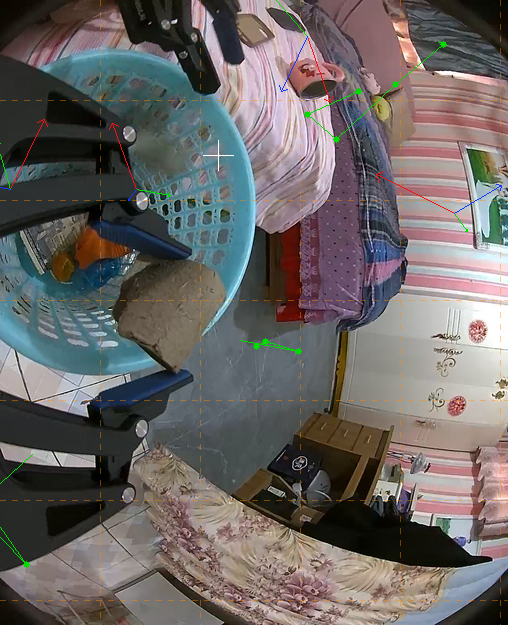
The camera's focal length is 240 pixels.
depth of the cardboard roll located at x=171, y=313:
0.105 meters
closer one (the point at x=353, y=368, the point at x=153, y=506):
The point at x=153, y=506
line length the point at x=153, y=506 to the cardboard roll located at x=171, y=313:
0.842 meters
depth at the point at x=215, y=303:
0.126 meters
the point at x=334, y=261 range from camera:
0.841 meters
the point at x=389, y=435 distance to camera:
1.464 meters
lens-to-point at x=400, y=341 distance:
1.901 meters
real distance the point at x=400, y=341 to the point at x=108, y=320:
2.286 meters
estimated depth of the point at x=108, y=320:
0.198 meters
